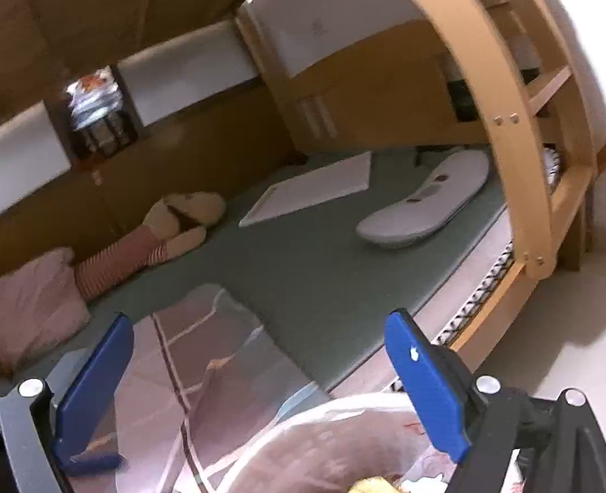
[request] So which is further, the spot at pixel <49, 245> or the spot at pixel <276, 416>?
[reply] The farther one is the spot at pixel <49, 245>.
[request] 0.5m — is the spot at pixel <243, 460> closer than that to the camera? Yes or no?
[reply] Yes.
[request] By how much does the camera's distance to the spot at pixel <347, 128> exceed its distance to the spot at pixel <70, 344>?
[reply] It's 0.597m deeper.
